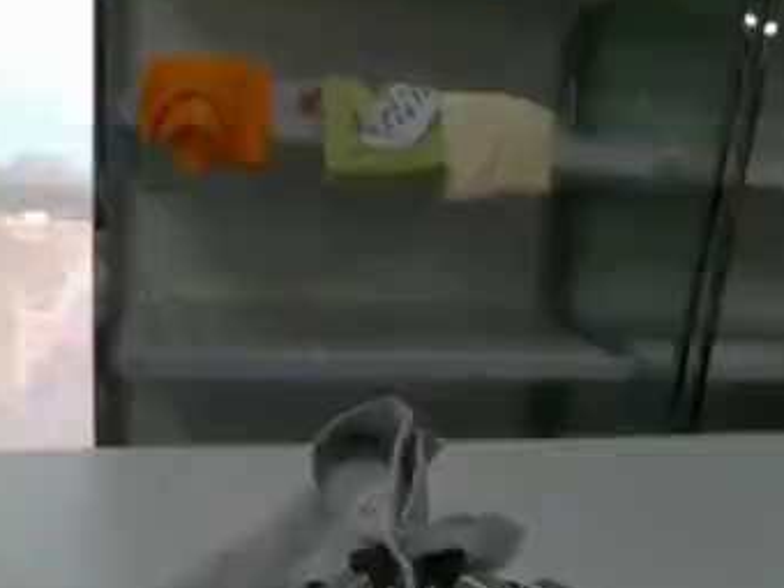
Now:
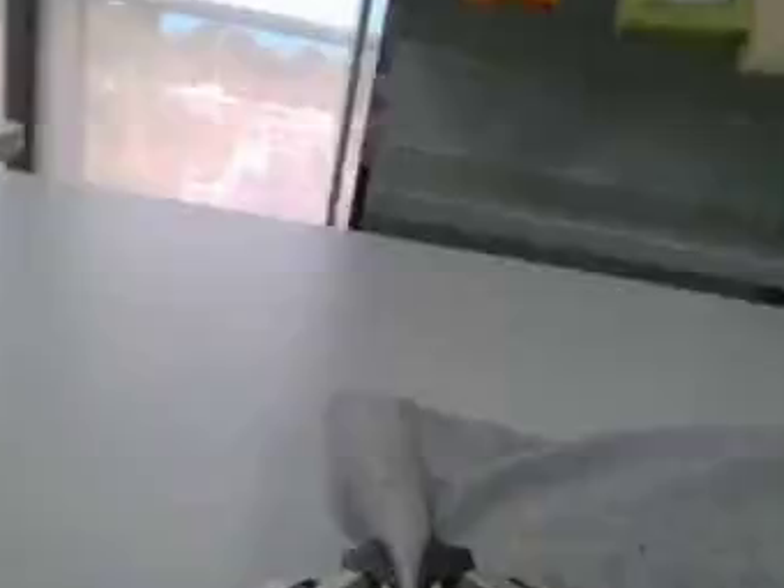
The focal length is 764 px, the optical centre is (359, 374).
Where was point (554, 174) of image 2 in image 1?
[322, 298]
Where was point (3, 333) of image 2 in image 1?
out of view
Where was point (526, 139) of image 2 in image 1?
[289, 271]
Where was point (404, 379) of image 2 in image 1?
out of view
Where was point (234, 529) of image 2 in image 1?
out of view
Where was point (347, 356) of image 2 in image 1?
out of view
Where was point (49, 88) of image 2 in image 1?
out of view
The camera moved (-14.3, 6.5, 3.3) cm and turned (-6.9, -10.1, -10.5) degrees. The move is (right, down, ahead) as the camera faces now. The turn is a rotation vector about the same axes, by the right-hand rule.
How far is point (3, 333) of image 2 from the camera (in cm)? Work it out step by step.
In image 1: out of view, so can't triangulate
Depth by eye ≈ 32.1 cm
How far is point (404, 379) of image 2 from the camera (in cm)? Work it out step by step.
In image 1: out of view, so can't triangulate
Depth by eye ≈ 35.5 cm
